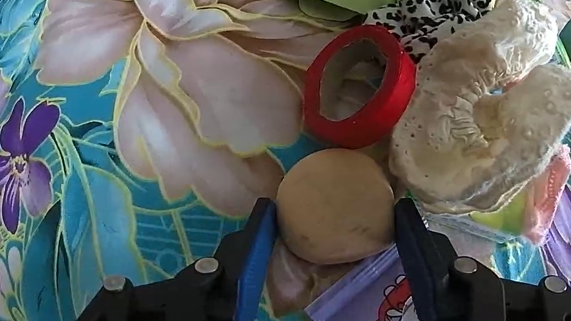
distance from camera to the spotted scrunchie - 5.7in
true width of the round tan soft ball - 1.8in
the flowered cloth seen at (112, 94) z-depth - 5.4in
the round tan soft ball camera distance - 4.6in
